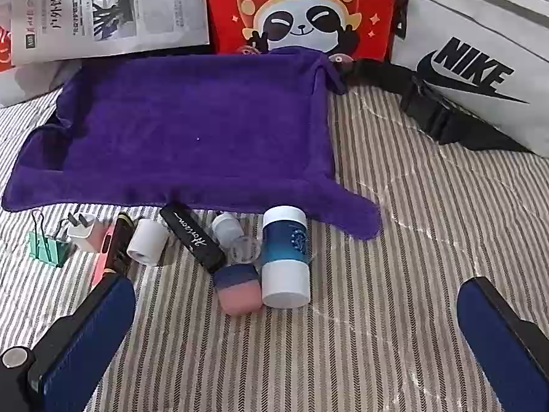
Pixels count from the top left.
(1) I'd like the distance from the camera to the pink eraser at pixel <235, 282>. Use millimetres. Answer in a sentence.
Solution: The estimated depth of the pink eraser at pixel <235, 282> from the camera is 275 millimetres.
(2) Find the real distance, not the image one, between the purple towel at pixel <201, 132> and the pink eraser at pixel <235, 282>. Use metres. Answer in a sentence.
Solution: A straight line from the purple towel at pixel <201, 132> to the pink eraser at pixel <235, 282> would be 0.193 metres long.
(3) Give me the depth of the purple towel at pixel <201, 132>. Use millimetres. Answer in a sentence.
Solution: In this image, the depth of the purple towel at pixel <201, 132> is roughly 408 millimetres.
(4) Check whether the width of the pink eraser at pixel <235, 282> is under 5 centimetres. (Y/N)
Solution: Y
